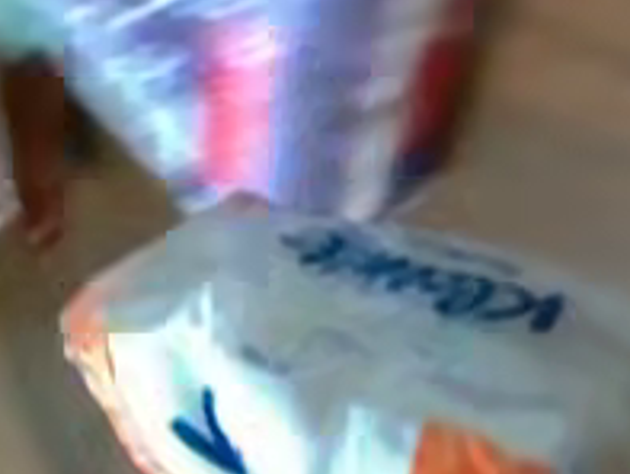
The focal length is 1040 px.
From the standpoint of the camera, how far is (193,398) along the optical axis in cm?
9.2

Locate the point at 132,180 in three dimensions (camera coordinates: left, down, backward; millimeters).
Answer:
(62, -19, -383)

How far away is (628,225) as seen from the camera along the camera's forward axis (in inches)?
7.89

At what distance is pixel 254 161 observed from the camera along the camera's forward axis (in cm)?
20.4

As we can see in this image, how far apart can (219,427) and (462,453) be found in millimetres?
26

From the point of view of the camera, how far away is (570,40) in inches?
7.88

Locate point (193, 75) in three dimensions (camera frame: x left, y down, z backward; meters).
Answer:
(0.021, -0.029, -0.201)

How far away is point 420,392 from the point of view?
3.06 inches

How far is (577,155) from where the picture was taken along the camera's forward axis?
0.678 feet

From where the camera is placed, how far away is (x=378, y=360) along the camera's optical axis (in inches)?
3.27

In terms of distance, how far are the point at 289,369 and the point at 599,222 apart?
137 mm

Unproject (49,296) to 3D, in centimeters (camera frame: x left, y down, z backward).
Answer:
(11.8, 2.8, -49.3)

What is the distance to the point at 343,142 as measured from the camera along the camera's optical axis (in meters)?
0.209

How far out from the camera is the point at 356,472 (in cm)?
7.5
